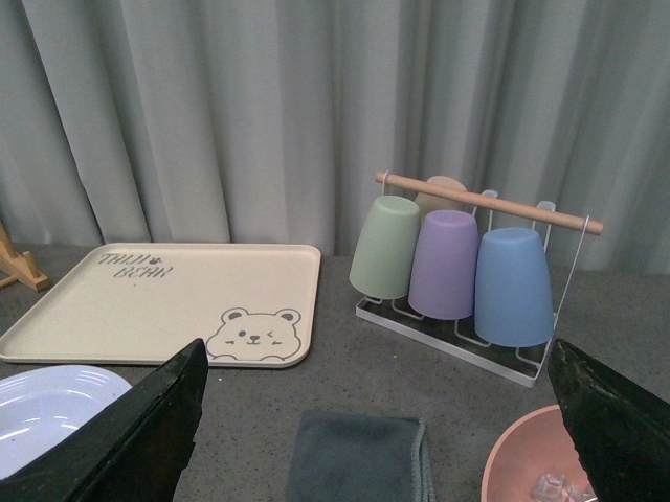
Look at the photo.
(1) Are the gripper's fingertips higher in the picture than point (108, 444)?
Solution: Yes.
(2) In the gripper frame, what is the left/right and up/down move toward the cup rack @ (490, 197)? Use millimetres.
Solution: Shift 159 mm right and 101 mm down.
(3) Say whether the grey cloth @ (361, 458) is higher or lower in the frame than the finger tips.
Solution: The grey cloth @ (361, 458) is lower in the frame.
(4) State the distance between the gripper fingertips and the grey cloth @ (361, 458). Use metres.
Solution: Something like 0.306 m.
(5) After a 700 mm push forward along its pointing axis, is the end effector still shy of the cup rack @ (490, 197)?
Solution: no
